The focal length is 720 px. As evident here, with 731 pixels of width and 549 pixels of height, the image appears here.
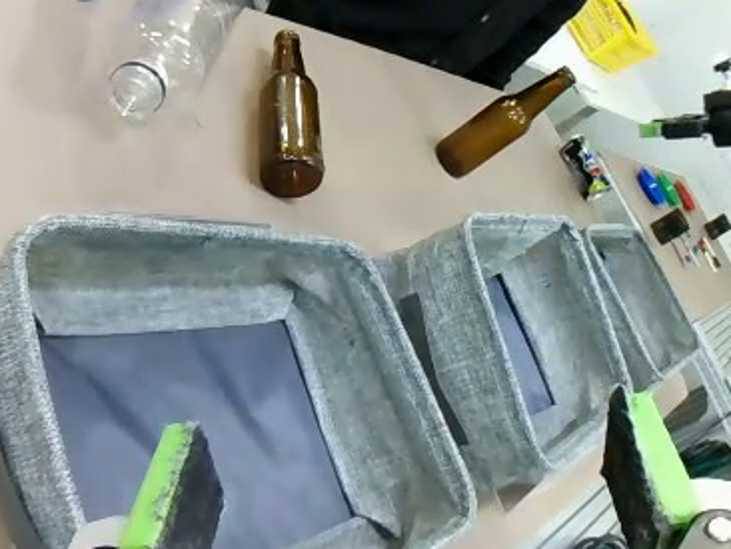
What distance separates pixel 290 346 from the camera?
20.84 inches

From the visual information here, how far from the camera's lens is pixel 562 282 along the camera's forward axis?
798mm

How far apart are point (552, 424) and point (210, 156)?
439 millimetres

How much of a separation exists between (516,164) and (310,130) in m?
0.522

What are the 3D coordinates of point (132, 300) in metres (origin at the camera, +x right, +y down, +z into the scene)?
(-0.146, 0.017, 0.439)

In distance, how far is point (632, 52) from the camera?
7.334 ft

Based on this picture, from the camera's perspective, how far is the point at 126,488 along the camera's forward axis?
38.1 cm

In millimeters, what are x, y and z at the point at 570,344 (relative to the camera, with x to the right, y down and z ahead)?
(231, 80, 794)

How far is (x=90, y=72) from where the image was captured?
1.689 feet

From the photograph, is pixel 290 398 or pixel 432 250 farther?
pixel 432 250

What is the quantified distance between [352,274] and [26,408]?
282 mm

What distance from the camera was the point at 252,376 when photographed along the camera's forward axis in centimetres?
48.9

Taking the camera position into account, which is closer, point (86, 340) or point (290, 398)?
point (86, 340)

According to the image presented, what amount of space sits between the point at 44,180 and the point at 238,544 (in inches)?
10.33

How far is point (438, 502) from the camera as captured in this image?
491 millimetres

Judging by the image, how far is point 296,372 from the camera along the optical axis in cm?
52.3

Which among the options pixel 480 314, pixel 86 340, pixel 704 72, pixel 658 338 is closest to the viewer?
pixel 86 340

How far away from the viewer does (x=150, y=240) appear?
396mm

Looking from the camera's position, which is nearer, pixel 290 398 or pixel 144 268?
pixel 144 268

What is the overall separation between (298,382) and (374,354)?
0.059 m

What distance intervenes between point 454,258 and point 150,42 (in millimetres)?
282

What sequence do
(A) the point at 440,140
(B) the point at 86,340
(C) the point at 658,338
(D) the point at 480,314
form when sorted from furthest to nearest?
(C) the point at 658,338, (A) the point at 440,140, (D) the point at 480,314, (B) the point at 86,340

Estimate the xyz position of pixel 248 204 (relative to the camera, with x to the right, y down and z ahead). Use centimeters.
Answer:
(-9.5, -5.6, 58.0)
